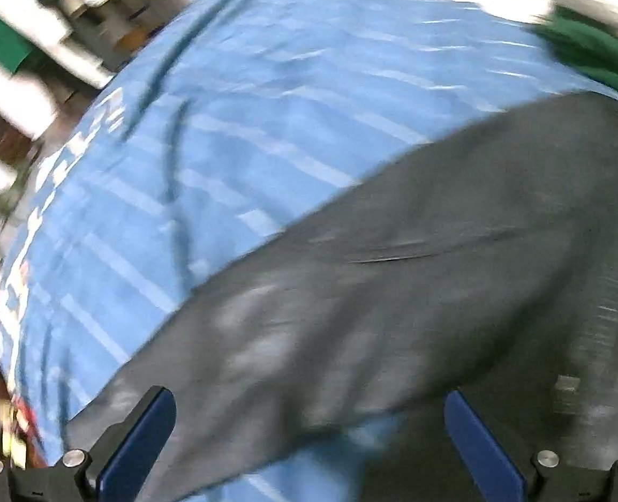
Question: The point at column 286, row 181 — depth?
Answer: approx. 30.2 centimeters

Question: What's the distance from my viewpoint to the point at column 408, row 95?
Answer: approx. 31.1 centimeters

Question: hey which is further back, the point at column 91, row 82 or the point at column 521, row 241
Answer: the point at column 91, row 82

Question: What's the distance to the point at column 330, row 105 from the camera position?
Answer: approx. 33.1 centimeters

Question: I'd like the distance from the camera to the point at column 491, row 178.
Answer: approx. 23.8 centimeters

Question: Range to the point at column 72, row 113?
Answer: approx. 128.9 centimeters

